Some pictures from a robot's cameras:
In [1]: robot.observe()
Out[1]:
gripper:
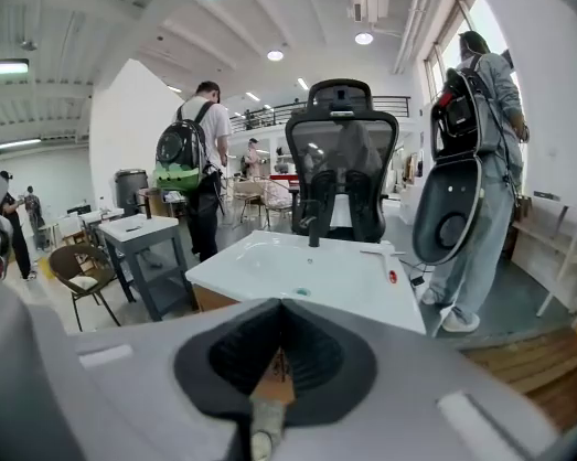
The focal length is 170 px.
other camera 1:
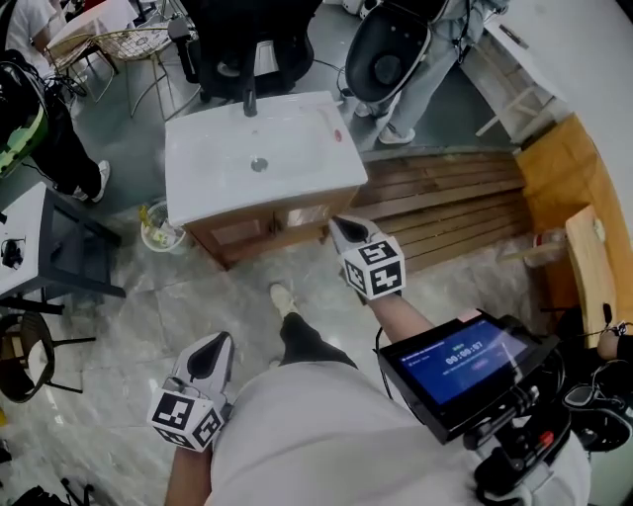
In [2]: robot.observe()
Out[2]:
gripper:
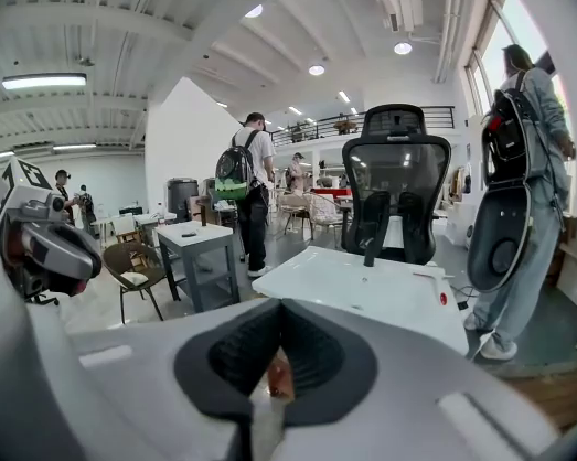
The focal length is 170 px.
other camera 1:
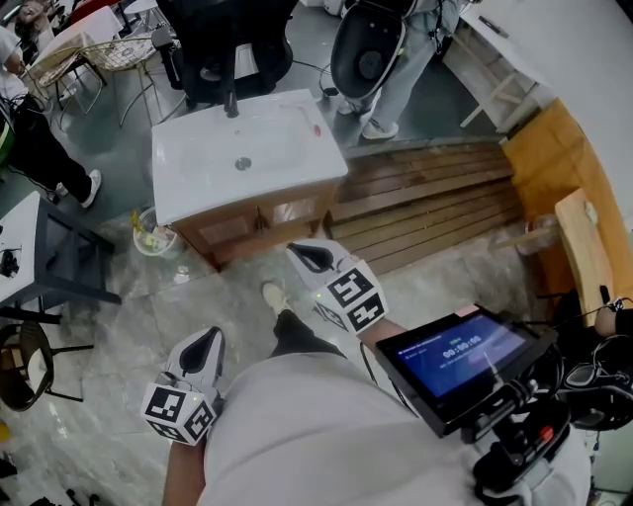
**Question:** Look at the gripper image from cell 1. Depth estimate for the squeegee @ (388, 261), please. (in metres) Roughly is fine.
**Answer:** Somewhere near 0.5 m.

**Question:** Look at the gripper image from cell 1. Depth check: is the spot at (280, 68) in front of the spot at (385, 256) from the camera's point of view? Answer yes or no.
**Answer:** no

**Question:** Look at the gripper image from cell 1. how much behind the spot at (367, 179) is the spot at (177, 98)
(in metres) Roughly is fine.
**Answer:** 2.1 m farther.

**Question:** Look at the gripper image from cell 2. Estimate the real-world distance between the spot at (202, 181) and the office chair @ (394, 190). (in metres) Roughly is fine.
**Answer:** approx 3.6 m

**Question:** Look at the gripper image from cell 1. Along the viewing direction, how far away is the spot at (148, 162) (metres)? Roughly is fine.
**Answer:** The spot at (148, 162) sits about 2.5 m away.

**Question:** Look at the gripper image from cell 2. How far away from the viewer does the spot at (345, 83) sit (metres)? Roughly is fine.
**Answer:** About 4.3 m from the camera.

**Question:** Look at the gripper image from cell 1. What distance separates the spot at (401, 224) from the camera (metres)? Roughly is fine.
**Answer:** The camera is 2.4 m from the spot at (401, 224).

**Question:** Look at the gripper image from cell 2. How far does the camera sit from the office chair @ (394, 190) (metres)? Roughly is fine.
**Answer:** It's roughly 0.7 m from the lens.

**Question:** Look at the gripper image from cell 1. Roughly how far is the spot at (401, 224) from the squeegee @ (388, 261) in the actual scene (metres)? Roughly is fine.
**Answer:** Best guess: 2.4 m.

